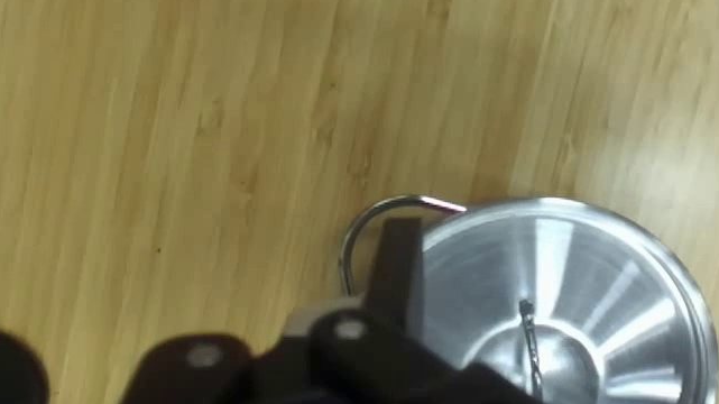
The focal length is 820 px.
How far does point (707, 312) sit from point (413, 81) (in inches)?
5.04

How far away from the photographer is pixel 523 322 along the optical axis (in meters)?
0.24

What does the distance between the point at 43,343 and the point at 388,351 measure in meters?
0.24

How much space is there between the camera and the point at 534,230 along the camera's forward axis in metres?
0.24

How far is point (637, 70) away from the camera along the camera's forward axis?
0.948 ft

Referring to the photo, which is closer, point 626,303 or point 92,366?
point 626,303

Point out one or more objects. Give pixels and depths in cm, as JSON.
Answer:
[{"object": "lid", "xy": [600, 269], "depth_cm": 24.5}]

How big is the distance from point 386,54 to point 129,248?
4.54 inches

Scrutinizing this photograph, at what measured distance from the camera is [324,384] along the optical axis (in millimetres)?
114

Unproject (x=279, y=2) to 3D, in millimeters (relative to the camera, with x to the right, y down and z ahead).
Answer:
(-27, -70, 293)

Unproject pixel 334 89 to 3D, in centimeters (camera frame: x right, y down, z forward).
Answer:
(-0.8, -4.0, 29.7)

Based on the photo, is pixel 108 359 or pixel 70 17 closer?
pixel 70 17

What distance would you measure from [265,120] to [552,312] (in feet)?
0.41

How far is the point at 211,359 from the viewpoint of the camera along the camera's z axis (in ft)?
0.37

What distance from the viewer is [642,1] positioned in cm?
28.4

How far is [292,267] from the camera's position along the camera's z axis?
0.31 metres

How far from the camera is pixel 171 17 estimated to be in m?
0.30

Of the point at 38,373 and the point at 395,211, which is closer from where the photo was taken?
the point at 395,211
